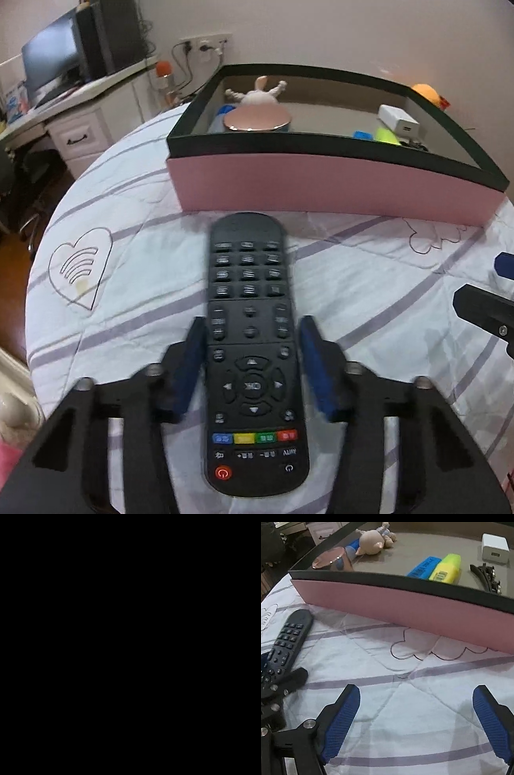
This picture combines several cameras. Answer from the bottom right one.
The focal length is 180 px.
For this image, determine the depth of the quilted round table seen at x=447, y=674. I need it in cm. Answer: From the viewpoint of this photo, the quilted round table seen at x=447, y=674 is 13.9 cm away.
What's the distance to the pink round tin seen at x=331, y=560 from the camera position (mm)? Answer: The pink round tin seen at x=331, y=560 is at a depth of 183 mm.
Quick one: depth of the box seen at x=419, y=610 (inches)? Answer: Relative to the camera, the box seen at x=419, y=610 sits at a depth of 5.7 in.
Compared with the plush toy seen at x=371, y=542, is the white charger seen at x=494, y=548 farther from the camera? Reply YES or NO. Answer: NO
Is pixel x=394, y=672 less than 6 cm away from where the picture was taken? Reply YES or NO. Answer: NO
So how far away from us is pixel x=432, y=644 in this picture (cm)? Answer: From the viewpoint of this photo, pixel x=432, y=644 is 15.7 cm away.
